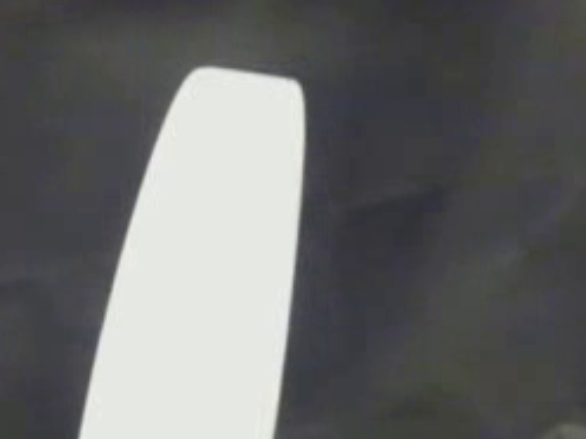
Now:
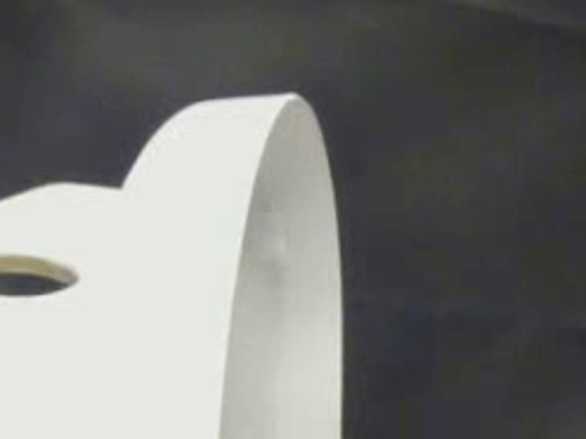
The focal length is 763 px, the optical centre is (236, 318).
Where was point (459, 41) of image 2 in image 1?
out of view
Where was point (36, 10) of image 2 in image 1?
out of view
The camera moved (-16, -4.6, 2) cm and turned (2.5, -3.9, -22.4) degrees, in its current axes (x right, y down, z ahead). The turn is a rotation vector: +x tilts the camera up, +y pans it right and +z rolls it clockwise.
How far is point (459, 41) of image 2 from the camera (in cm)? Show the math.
Same point in image 1: out of view, so can't triangulate
Depth by eye ≈ 76.8 cm
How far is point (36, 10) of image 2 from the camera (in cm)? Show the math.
Same point in image 1: out of view, so can't triangulate
Depth by eye ≈ 80.1 cm
